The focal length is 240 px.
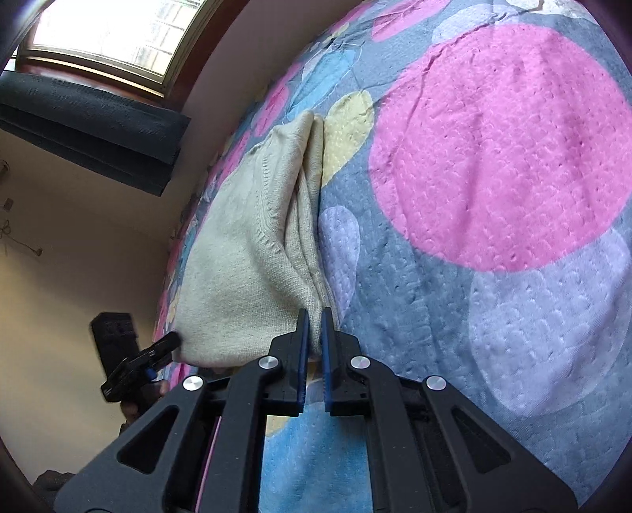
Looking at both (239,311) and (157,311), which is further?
(157,311)

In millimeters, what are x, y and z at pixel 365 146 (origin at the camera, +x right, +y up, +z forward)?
(34, 73, 149)

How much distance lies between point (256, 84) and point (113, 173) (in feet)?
2.052

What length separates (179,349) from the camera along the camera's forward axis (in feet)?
0.722

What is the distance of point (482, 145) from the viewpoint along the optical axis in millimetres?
80

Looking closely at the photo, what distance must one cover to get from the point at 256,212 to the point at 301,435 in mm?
148

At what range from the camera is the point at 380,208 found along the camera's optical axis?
0.394ft

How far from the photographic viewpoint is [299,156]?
0.183 meters

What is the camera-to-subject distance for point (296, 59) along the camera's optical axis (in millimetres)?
459

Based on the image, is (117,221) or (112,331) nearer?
(112,331)

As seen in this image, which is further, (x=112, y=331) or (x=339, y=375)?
(x=112, y=331)

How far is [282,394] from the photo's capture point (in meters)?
0.068

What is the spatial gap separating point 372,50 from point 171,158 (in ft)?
2.500

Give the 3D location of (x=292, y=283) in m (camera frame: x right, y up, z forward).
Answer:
(-0.013, -0.015, 0.130)

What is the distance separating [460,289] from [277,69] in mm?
743

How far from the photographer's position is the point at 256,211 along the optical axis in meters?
0.172

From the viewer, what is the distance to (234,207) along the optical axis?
238mm
